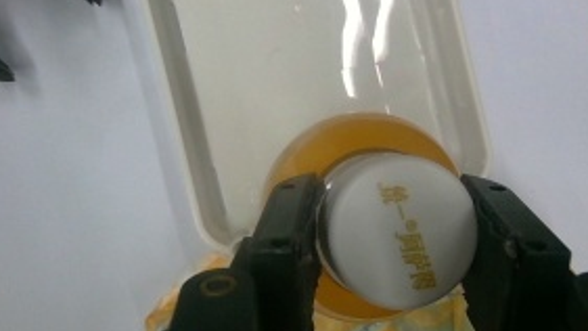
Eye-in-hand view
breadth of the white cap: 32 mm
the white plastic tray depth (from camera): 329 mm
